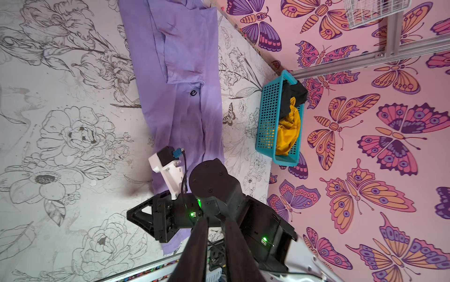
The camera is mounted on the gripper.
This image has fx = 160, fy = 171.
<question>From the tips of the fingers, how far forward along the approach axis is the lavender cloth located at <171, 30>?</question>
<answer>406 mm in the pointing direction.</answer>
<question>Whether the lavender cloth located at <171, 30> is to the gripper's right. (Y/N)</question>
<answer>N</answer>
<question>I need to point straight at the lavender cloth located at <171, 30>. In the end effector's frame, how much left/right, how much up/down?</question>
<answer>You'd move 117 mm to the left and 134 mm up.</answer>
